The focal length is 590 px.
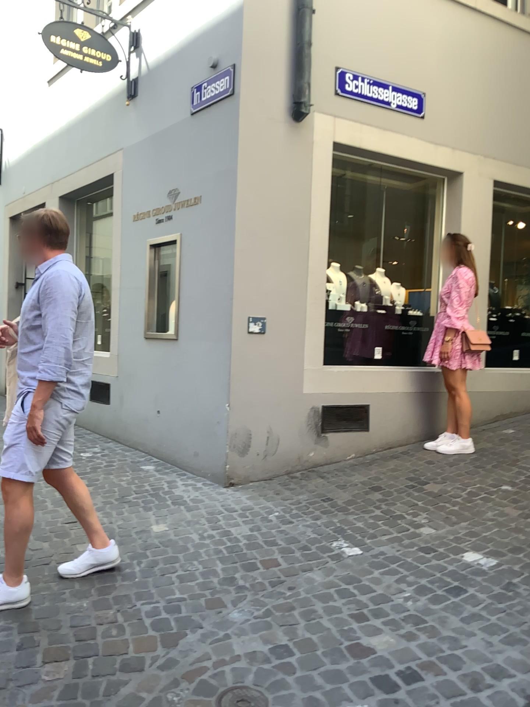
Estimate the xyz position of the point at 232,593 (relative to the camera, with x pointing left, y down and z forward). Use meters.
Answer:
(0.15, 1.09, 2.65)

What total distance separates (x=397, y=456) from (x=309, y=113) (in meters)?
2.72

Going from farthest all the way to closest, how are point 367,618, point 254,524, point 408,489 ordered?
point 408,489, point 254,524, point 367,618

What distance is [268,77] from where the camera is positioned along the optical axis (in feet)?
13.7

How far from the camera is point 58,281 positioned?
2432mm

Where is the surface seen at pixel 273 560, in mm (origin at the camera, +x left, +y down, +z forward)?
(-36, 1063, 2982)

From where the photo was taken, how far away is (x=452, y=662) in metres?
2.10

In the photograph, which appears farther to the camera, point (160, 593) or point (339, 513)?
point (339, 513)

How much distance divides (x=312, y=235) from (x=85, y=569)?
277 centimetres

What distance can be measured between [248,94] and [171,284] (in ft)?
5.16

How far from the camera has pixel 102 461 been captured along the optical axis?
4.76m

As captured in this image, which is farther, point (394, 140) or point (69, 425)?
point (394, 140)

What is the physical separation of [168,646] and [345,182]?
385 centimetres

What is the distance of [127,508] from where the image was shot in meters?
3.68

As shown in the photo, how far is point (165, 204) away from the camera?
4871 millimetres

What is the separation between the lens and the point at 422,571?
2.81 metres

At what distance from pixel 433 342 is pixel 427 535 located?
1.82 meters

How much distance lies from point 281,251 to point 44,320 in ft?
7.19

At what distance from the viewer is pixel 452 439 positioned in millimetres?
4699

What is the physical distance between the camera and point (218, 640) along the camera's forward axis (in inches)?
90.0

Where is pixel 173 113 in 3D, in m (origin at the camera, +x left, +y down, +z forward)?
(0.76, -1.97, 4.86)

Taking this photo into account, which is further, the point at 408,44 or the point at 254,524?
the point at 408,44

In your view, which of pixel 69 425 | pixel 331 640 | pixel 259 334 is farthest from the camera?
pixel 259 334
